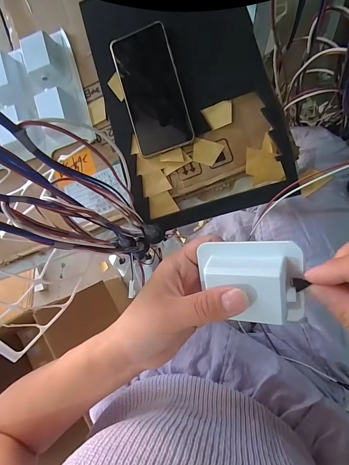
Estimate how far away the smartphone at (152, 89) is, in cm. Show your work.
Opposite edges: (135, 31), (170, 150)
True span parallel to the image plane ≈ 16.8 cm
Span in pixels = √((170 − 135)² + (150 − 31)²) = 124 px
Focal length ≈ 260 px
Distance = focal length × true span / span in pixels = 260 × 16.8 / 124 = 35.2 cm
